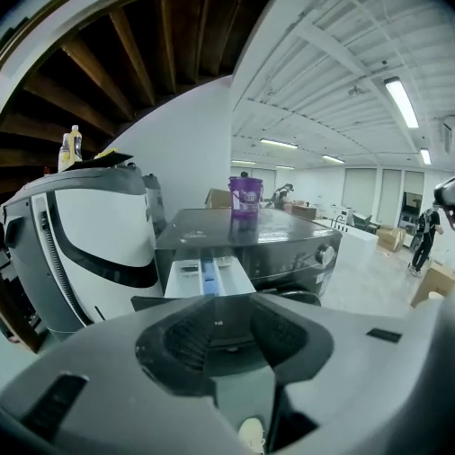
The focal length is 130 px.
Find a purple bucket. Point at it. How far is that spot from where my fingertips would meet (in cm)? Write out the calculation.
Where the fingertips would meet: at (242, 289), depth ≈ 11.0 cm
Purple bucket: at (246, 190), depth ≈ 60.6 cm
Ahead = object depth - fingertip depth = 60.6 - 11.0 = 49.6 cm
Right of the fingertips ≈ 5.6 cm
Down from the fingertips ≈ -22.2 cm
Straight-line distance = √(ahead² + right² + down²) = √(49.6² + 5.6² + (-22.2)²) = 54.6 cm
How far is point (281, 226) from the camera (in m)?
0.491
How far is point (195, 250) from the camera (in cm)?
30.3
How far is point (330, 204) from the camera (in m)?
4.998
